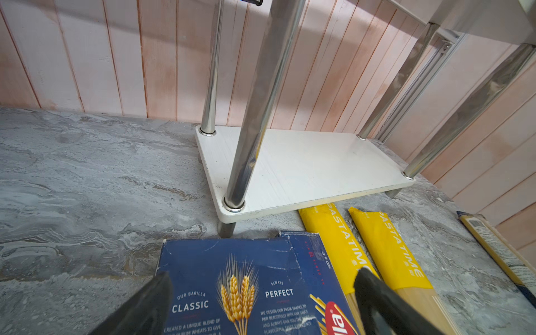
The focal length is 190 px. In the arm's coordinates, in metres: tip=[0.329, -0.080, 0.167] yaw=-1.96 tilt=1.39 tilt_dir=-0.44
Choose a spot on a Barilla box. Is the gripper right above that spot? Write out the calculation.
Barilla box: at (241, 292)
Going straight down, the gripper lands at: (235, 329)
Offset right in the image ≈ 0.002 m
Offset up in the image ≈ 0.025 m
Image right, in the arm's axes = (cos(yaw), sin(yaw)) = (cos(-1.96), sin(-1.96)) = (-0.379, -0.925)
Image up, in the arm's axes = (-sin(yaw), cos(yaw)) = (0.925, -0.379)
Move = offset right * image right + offset up * image up = 0.002 * (-0.379, -0.925) + 0.025 * (0.925, -0.379) = (0.022, -0.011) m
Target = tip + move = (0.329, -0.080) + (0.022, -0.011) = (0.351, -0.091) m
Length of the move = sqrt(0.022^2 + (-0.011)^2) = 0.025 m
Lined up (within 0.02 m)? 0.025 >= 0.02, so no
